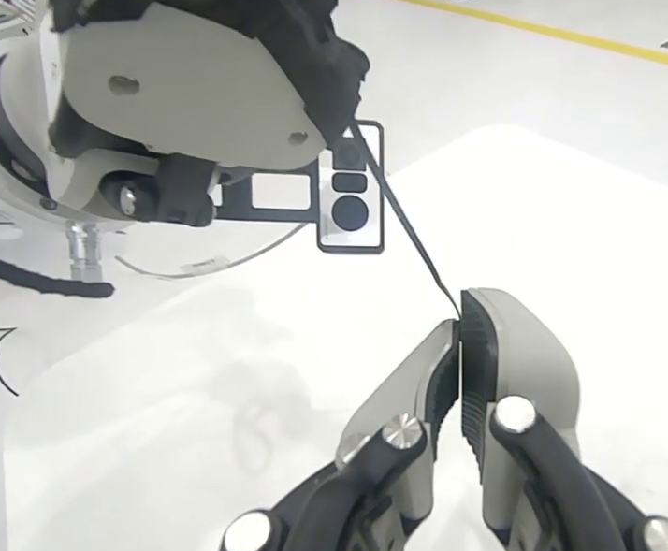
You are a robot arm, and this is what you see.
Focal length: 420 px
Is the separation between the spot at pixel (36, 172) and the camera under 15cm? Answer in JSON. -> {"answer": false}
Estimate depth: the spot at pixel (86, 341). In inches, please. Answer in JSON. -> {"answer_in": 66.1}
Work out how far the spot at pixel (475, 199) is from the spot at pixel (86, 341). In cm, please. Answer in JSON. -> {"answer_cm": 158.3}
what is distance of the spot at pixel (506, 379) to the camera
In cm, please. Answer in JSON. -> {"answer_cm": 8.8}
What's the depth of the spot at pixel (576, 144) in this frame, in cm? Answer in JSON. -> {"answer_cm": 154.9}
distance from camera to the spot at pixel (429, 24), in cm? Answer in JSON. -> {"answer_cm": 295.4}
